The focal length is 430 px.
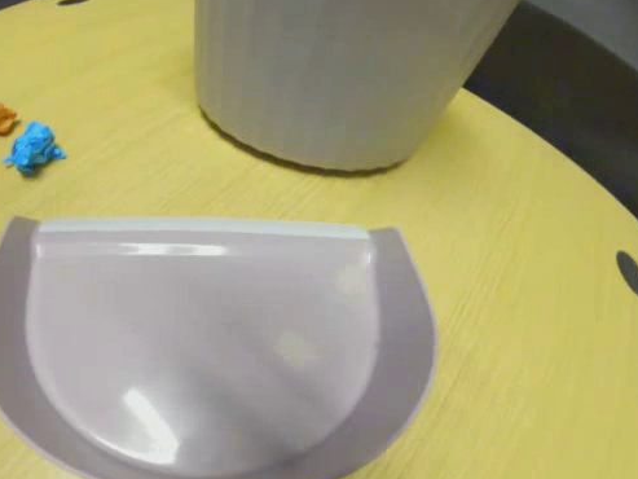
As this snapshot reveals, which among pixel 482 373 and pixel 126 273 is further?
pixel 482 373

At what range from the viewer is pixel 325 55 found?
0.212 metres

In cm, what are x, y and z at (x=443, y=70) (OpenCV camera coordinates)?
(8.0, -11.8, 22.6)

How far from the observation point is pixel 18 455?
13.1 centimetres

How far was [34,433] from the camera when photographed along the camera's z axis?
0.105 m

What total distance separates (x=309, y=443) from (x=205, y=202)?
180 mm

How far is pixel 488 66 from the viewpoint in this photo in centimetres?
52.6

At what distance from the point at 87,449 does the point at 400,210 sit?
0.270 m

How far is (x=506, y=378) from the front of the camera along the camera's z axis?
251mm

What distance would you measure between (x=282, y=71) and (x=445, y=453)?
267mm

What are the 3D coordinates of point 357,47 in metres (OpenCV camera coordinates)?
(0.027, -0.119, 0.204)

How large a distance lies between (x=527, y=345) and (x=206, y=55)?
320mm

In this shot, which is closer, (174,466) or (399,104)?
(174,466)

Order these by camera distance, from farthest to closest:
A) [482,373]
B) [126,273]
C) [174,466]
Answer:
[482,373] → [126,273] → [174,466]

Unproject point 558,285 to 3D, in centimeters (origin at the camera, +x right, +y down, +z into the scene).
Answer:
(22.1, 3.2, 33.3)

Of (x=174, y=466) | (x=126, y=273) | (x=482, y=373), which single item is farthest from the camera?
(x=482, y=373)

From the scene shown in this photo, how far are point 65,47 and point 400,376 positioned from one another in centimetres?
49.1

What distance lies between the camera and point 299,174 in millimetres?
305

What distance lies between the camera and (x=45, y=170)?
0.246 m

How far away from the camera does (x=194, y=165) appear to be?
0.282 metres

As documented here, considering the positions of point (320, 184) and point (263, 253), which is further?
point (320, 184)

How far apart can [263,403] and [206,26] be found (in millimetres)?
252

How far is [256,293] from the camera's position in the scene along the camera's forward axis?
0.196 metres
